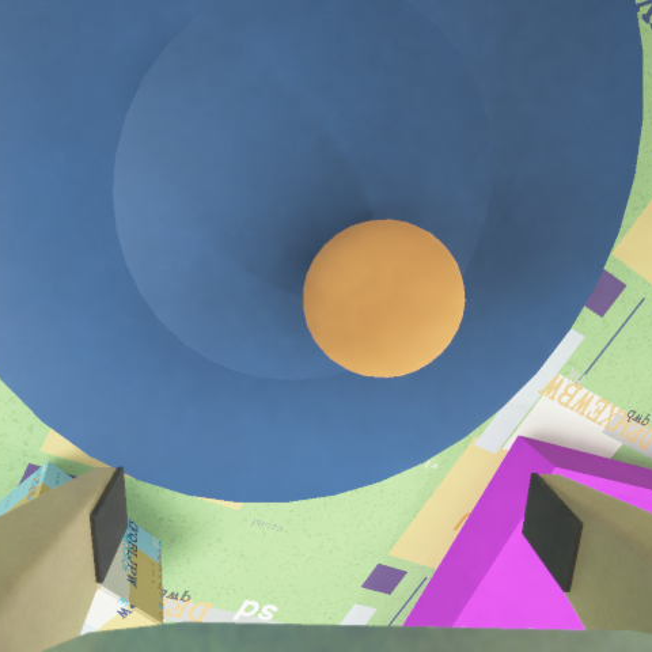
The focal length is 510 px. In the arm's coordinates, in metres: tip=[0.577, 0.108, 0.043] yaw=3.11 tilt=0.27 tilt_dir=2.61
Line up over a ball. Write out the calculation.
Ball: at (383, 298)
Going straight down, the gripper lands at: (250, 340)
Gap right in the picture: about 0.026 m
Gap up in the picture: about 0.028 m
Picture right, in the arm's axes = (cos(yaw), sin(yaw)) = (cos(3.11), sin(3.11)) = (-1.000, 0.032)
Picture up, in the arm's axes = (-sin(yaw), cos(yaw)) = (-0.032, -1.000)
Move = gap right * picture right + gap up * picture up = 0.026 * (-1.000, 0.032) + 0.028 * (-0.032, -1.000) = (-0.027, -0.027) m
Goal = tip + move = (0.577, 0.108) + (-0.027, -0.027) = (0.550, 0.081) m
Distance to move = sqrt((-0.027)^2 + (-0.027)^2) = 0.038 m
Lined up already (within 0.02 m)? 0.038 >= 0.02, so no
